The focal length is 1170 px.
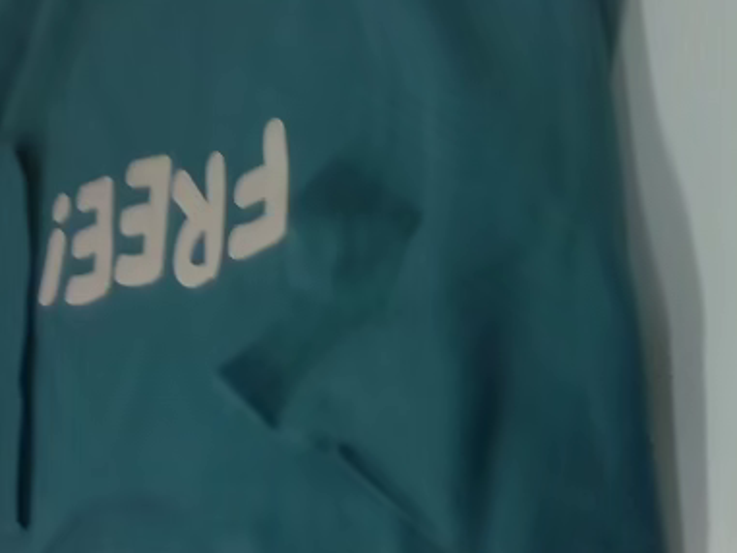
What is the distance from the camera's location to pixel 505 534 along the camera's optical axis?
0.296 metres

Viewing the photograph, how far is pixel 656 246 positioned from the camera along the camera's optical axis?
298 millimetres

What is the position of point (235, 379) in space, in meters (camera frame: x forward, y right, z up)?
(0.395, -0.045, -0.035)

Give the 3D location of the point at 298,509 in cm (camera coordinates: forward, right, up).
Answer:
(37.3, -2.2, -7.5)

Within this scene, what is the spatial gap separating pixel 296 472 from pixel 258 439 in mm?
26

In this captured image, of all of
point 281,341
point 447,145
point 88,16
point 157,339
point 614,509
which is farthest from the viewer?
point 88,16

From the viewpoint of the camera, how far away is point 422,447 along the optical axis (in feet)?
1.050

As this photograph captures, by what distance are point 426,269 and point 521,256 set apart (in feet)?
0.098

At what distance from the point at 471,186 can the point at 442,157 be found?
0.047ft

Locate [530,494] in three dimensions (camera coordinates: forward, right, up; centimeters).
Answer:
(29.4, 4.1, -5.5)

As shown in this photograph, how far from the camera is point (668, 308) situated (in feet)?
0.959

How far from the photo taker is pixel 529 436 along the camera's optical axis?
0.297 m

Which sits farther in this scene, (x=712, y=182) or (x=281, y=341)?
(x=281, y=341)

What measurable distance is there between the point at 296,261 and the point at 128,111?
0.517ft

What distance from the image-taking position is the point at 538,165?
31.1 centimetres

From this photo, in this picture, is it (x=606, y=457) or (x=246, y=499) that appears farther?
(x=246, y=499)

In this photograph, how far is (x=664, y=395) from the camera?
0.946 feet

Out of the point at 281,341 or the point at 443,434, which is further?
the point at 281,341

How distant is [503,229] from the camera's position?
1.021 feet

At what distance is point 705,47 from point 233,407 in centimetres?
20.2

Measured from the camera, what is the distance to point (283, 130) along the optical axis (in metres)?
0.420

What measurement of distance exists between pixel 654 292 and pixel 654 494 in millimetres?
50

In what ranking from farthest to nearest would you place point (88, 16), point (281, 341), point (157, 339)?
point (88, 16) → point (157, 339) → point (281, 341)
